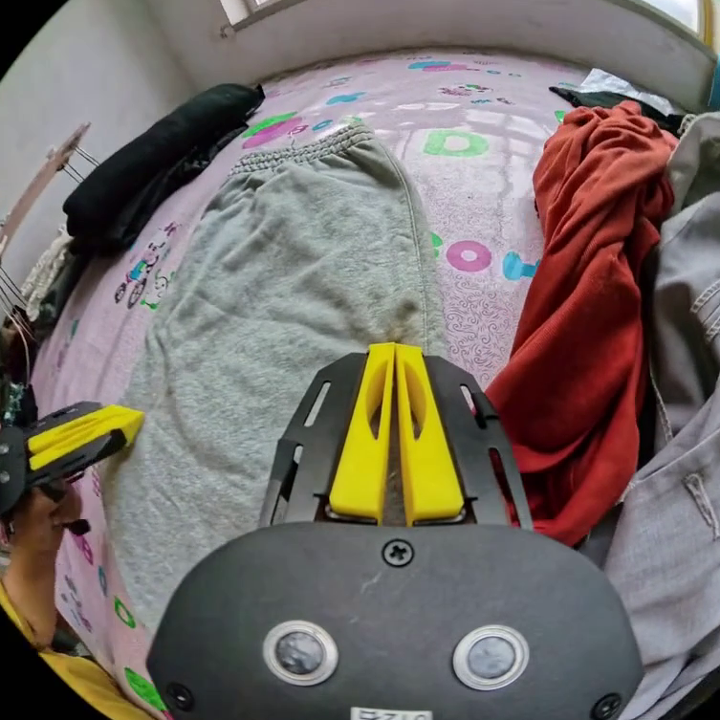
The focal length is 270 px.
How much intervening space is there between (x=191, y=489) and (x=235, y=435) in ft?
0.20

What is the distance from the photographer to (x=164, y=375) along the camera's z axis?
216 mm

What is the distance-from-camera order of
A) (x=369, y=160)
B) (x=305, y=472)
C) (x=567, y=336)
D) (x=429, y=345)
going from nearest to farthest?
(x=305, y=472), (x=567, y=336), (x=429, y=345), (x=369, y=160)

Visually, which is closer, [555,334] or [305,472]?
[305,472]

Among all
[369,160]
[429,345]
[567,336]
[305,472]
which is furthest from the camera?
[369,160]

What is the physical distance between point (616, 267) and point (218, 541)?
28.6 centimetres

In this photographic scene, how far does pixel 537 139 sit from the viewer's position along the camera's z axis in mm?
241

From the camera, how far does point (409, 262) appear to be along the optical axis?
185 millimetres

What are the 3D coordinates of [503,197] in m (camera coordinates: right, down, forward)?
(0.140, -0.162, 0.213)

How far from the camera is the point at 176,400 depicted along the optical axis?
0.20 metres

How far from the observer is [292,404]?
174 millimetres

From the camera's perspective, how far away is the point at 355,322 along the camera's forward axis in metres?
0.18

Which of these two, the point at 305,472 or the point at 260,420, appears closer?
the point at 305,472

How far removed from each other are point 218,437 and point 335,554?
0.17m

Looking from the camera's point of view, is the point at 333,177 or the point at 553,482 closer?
the point at 553,482

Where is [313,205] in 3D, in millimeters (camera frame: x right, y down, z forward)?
(-45, -138, 218)

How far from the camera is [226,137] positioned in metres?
0.47

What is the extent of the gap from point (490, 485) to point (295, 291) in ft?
0.61

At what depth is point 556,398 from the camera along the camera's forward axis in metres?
0.10

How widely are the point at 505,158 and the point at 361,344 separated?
29.6cm

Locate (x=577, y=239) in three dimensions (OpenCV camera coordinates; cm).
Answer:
(10.0, -5.6, 9.1)

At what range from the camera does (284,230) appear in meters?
0.22

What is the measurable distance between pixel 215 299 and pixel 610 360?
0.29m
